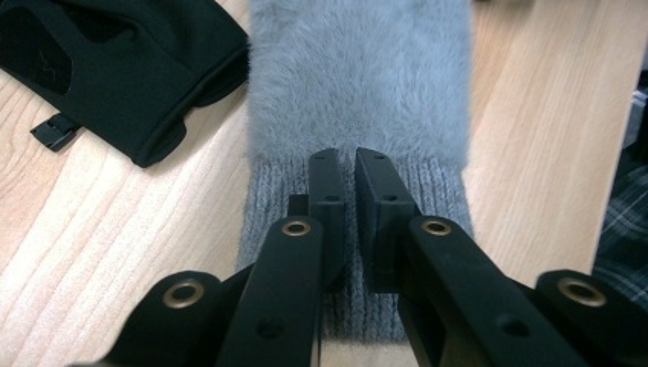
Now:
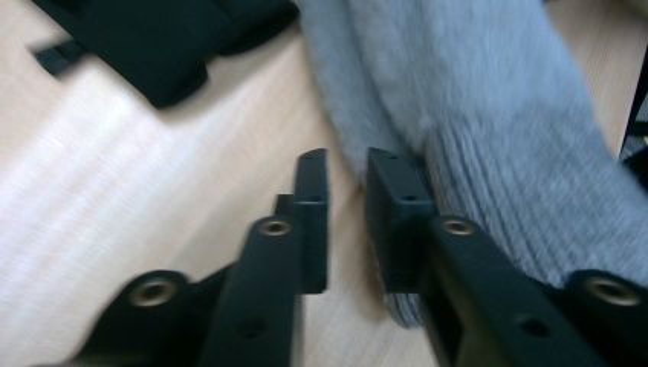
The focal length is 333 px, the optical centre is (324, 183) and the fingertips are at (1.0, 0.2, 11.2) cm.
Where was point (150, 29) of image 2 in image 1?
[125, 97]
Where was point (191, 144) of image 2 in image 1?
[174, 194]
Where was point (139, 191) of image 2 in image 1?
[133, 244]
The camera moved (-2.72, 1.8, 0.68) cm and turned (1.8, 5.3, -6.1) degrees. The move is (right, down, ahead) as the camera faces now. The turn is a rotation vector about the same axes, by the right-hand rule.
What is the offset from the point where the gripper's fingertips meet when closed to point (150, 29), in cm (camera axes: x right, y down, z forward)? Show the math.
Same point in image 1: (125, 97)
Lens distortion: small
Corrected for the turn = (125, 97) rotated by (-1.8, -5.3, 6.1) degrees = (93, 80)
Shift in x = 93 − 150 = -57 px
Pixels from centre = 93 − 324 = -231 px
Depth = (focal length × move right − pixels from centre × move ahead) / shift = (333 × (-2.72) − (-231) × 0.68) / (-57) = (-905.76 − (-157.08)) / (-57) = -748.68 / (-57) = 13.1 cm
Right of the camera = (x − centre x) × depth / focal length = (150 − 324) × 13.1 / 333 = -6.8 cm
Down from the camera = (y − centre y) × depth / focal length = (29 − 183) × 13.1 / 333 = -6.1 cm
From the fingertips = (right, down, depth) − fingertips = (-6.8, -6.1, 13.1) − (1.0, 0.2, 11.2) = (-7.8, -6.3, 1.9) cm
Would closing now pinch that exact spot? no
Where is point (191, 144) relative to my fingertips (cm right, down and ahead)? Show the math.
Same point in image 1: (174, 194)
Lens distortion: small
Corrected for the turn = (174, 194) rotated by (-1.8, -5.3, 6.1) degrees = (134, 187)
Shift in x = 134 − 191 = -57 px
Pixels from centre = 134 − 324 = -190 px
Depth = (focal length × move right − pixels from centre × move ahead) / shift = (333 × (-2.72) − (-190) × 0.68) / (-57) = (-905.76 − (-129.2)) / (-57) = -776.56 / (-57) = 13.6 cm
Right of the camera = (x − centre x) × depth / focal length = (191 − 324) × 13.6 / 333 = -5.4 cm
Down from the camera = (y − centre y) × depth / focal length = (144 − 183) × 13.6 / 333 = -1.6 cm
From the fingertips = (right, down, depth) − fingertips = (-5.4, -1.6, 13.6) − (1.0, 0.2, 11.2) = (-6.4, -1.8, 2.4) cm
Would closing now pinch that exact spot? no
